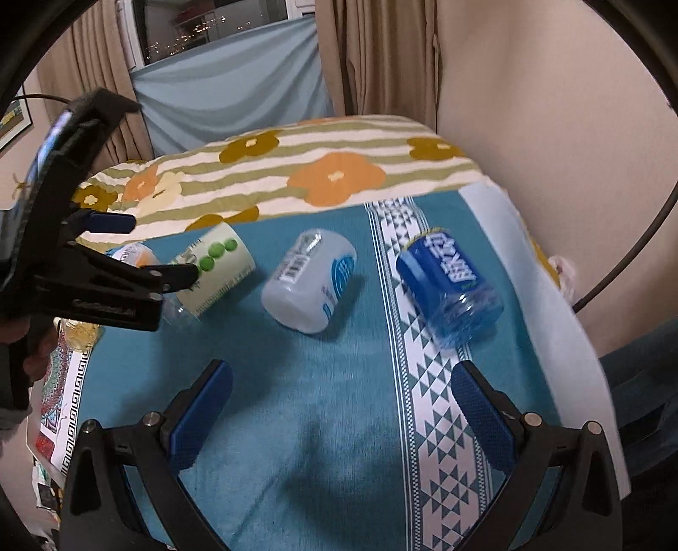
- What's the range from the camera to the green-labelled cup at (x=220, y=263) (centimeters)? Reply in plain English.
- Estimated at 22.5 centimetres.
- I'm trying to figure out how much farther back the striped floral quilt at (x=339, y=178) is than the blue cup at (x=449, y=284). Any idea (centimeters)? Reply in plain English.
- Something like 52.7 centimetres.
- What's the camera depth reading for the surface at (x=279, y=192) (centimeters)? Reply in plain English.
- Approximately 69.8 centimetres.
- What's the spatial distance between the green-labelled cup at (x=220, y=263) and the surface at (x=279, y=192) (centimeters)? Reply in plain English.
- My estimate is 54.2 centimetres.
